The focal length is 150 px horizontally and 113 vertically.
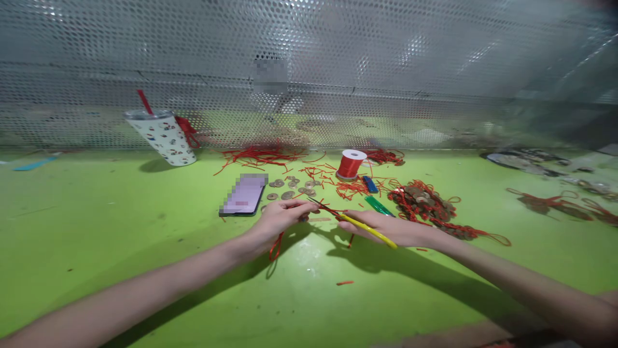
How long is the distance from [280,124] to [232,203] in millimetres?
492

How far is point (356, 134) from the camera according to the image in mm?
857

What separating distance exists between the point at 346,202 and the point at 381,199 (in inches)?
3.94

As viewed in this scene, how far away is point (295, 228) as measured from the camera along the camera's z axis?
12.07 inches

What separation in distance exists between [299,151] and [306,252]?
448mm

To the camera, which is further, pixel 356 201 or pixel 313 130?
pixel 313 130

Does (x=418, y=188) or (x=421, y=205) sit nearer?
(x=421, y=205)

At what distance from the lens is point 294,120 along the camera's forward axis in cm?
74.3

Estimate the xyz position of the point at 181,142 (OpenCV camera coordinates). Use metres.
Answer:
(-0.352, -0.112, 0.410)

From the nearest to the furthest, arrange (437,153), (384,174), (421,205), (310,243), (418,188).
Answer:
(310,243)
(421,205)
(418,188)
(384,174)
(437,153)

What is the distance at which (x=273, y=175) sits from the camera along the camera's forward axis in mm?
449

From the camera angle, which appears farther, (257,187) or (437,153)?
(437,153)

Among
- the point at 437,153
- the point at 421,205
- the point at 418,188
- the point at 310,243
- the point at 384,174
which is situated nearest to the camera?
the point at 310,243

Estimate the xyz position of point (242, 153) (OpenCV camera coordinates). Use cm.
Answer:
(-24.1, -9.5, 53.5)

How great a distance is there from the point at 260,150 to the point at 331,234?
1.457 ft

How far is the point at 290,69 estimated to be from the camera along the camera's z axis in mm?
506

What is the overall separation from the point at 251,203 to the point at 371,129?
890mm

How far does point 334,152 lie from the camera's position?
0.60m

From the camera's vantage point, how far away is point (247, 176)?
409 millimetres

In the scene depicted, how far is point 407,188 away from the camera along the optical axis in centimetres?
40.6

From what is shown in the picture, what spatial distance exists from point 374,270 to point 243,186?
351mm

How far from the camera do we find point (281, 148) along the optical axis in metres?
0.59

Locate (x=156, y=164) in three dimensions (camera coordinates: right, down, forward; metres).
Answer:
(-0.459, -0.036, 0.450)
